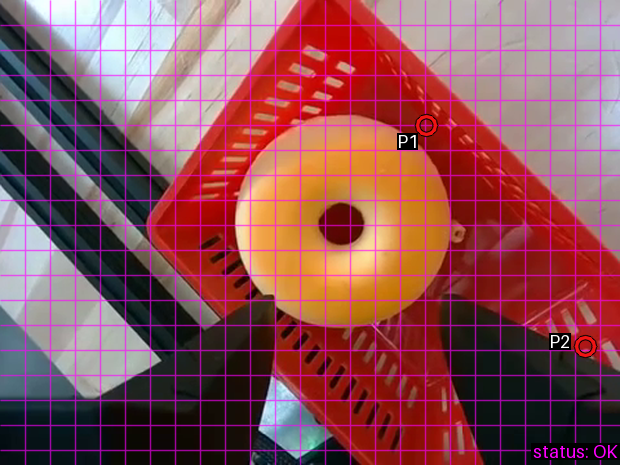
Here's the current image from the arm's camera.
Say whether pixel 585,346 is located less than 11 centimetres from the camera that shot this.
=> Nope.
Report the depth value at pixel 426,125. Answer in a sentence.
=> The distance between the lens and pixel 426,125 is 16.8 centimetres.
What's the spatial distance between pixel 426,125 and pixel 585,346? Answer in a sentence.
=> The segment joining pixel 426,125 and pixel 585,346 has a length of 10.0 centimetres.
